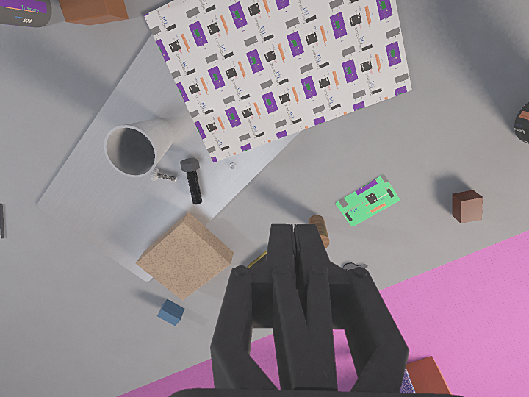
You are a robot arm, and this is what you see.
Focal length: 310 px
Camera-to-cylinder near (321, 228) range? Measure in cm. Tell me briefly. Somewhere near 46.6 cm.
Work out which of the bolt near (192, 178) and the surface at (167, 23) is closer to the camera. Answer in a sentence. Pretty sure it's the surface at (167, 23).
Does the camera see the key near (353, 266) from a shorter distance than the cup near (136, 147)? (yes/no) No.
